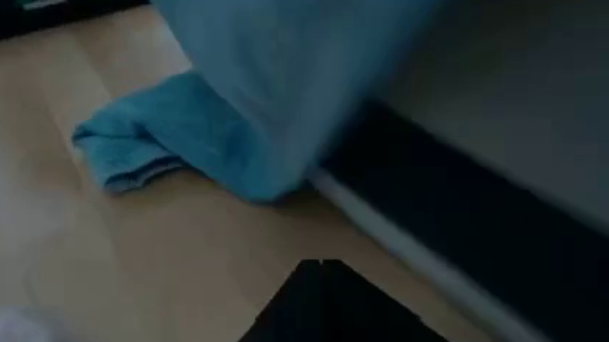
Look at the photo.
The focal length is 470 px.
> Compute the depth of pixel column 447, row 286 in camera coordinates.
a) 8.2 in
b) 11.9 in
a
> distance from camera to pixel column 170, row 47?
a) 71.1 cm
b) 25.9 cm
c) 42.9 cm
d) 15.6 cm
c
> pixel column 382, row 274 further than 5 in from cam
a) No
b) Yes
b
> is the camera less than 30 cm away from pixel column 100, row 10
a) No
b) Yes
a
